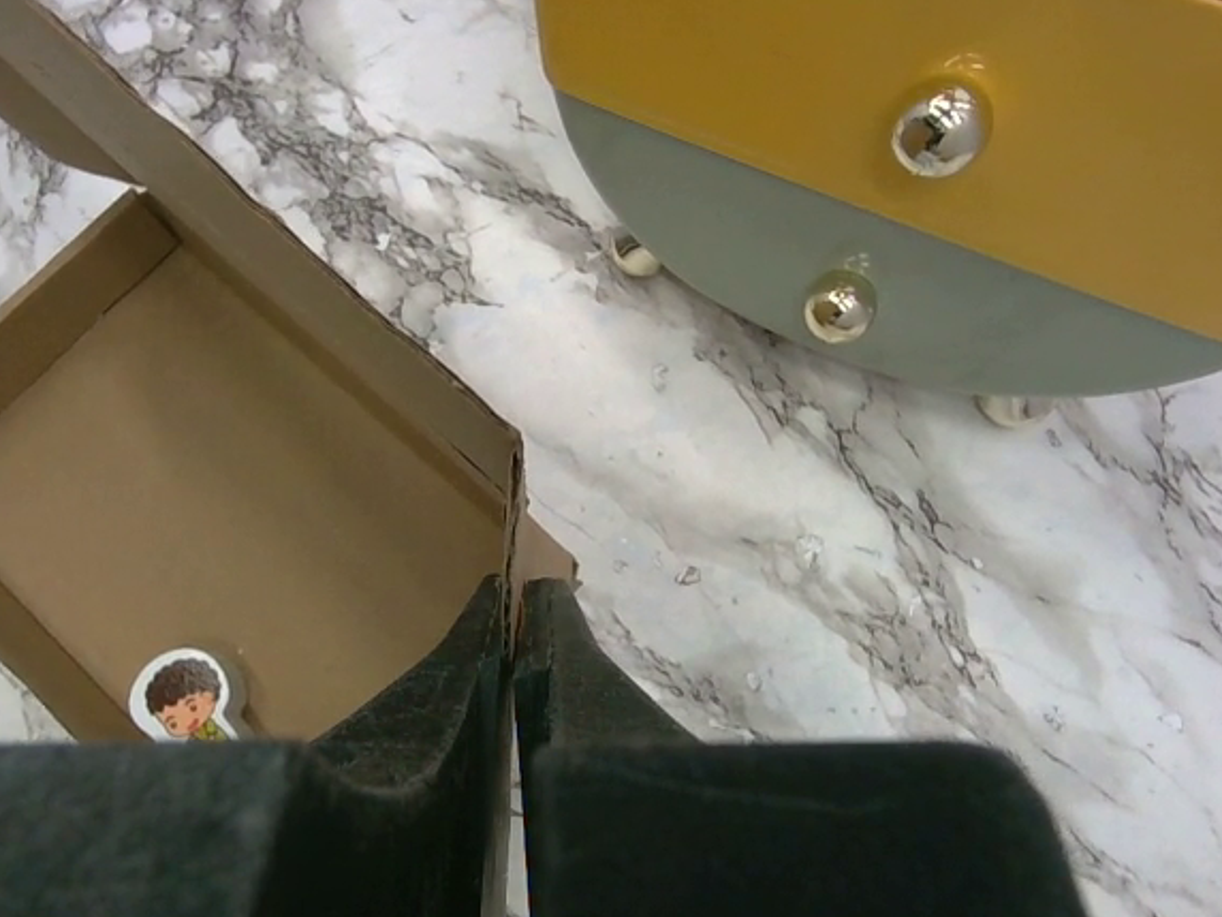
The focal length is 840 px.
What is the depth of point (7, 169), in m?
0.358
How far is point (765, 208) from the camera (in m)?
0.256
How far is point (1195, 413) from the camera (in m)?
0.322
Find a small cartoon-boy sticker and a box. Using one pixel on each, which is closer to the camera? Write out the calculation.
Small cartoon-boy sticker: at (180, 695), depth ≈ 26.1 cm
Box: at (184, 449), depth ≈ 29.4 cm
Comparison: 26.1 < 29.4
Closer: small cartoon-boy sticker
